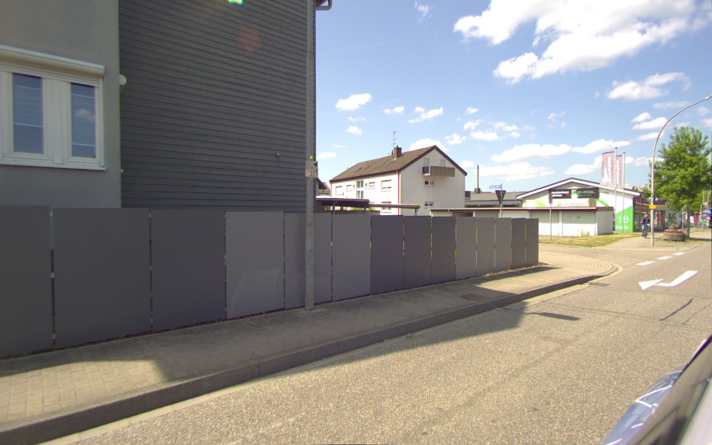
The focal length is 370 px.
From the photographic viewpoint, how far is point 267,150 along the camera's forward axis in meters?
8.53

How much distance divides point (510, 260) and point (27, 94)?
416 inches

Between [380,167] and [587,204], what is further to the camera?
[380,167]

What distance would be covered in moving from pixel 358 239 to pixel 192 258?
2808 mm

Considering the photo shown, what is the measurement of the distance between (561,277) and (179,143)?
9366 millimetres

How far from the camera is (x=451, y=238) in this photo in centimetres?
829

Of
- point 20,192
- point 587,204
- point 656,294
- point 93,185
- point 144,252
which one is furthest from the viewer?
point 587,204

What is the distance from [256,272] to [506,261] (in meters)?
7.33

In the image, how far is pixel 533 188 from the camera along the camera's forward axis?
157 ft

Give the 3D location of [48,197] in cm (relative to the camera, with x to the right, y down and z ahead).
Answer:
(-426, -29, 518)

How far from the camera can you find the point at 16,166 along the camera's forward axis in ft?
16.2

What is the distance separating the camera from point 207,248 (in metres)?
4.80

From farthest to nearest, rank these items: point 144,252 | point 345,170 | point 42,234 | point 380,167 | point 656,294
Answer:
point 345,170 > point 380,167 > point 656,294 > point 144,252 > point 42,234

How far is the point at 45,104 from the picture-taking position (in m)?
5.18

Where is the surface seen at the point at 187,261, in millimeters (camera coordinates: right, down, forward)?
(-2066, 530, 4634)

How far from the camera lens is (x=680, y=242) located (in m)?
22.4

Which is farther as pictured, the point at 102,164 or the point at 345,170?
the point at 345,170

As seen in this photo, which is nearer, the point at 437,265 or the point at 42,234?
the point at 42,234

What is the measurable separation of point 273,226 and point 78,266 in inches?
92.1

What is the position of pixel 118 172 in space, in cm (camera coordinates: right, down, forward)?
(-421, -79, 668)

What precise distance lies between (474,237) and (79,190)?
25.7 ft

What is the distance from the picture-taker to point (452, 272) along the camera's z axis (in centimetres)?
835

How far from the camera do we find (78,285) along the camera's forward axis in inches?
154
